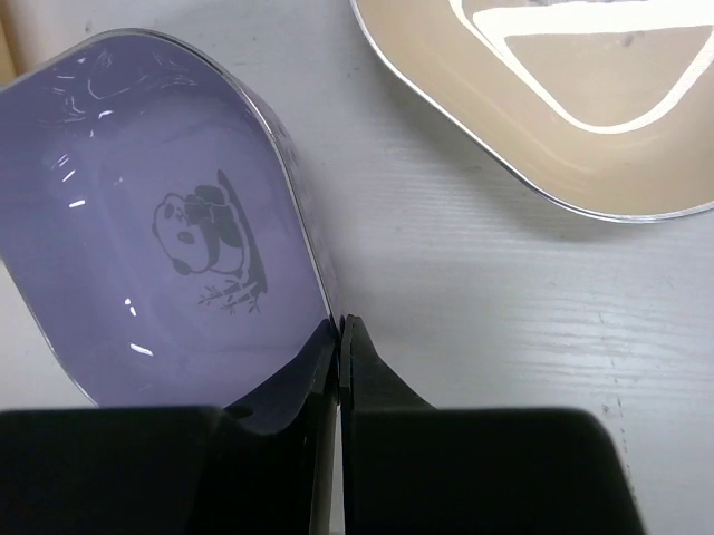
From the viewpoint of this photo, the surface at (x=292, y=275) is 173 mm away.
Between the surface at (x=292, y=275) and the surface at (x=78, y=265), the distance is 95 mm.
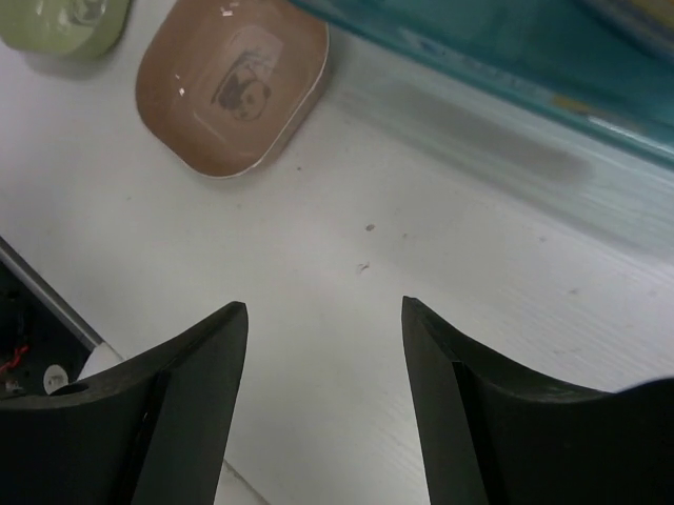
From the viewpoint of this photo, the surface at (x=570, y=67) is 244 mm away.
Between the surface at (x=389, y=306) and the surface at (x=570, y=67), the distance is 182 mm.
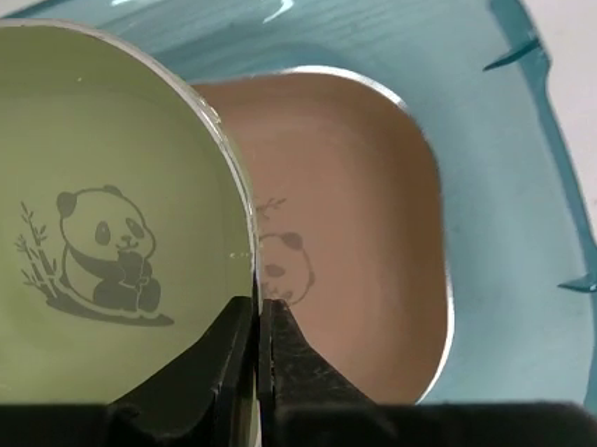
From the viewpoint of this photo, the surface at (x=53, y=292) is 164 mm away.
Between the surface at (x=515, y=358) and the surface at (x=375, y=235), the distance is 140 mm.
